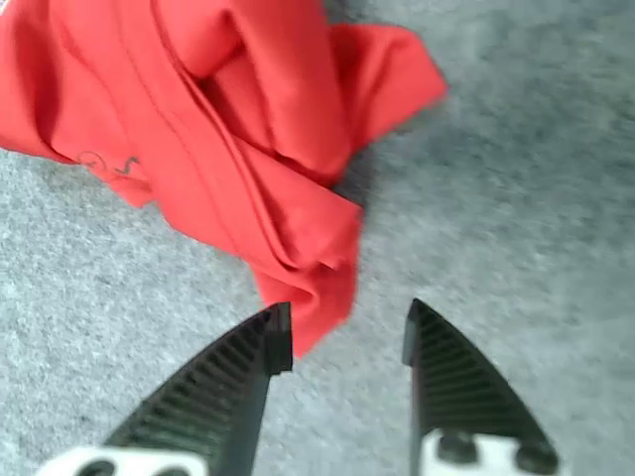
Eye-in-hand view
point column 39, row 324 range from camera: 23cm
point column 492, row 440 z-depth: 8cm
range point column 176, row 266 to point column 300, row 41: 13cm
less depth (point column 300, row 41 vs point column 356, row 240): point column 300, row 41
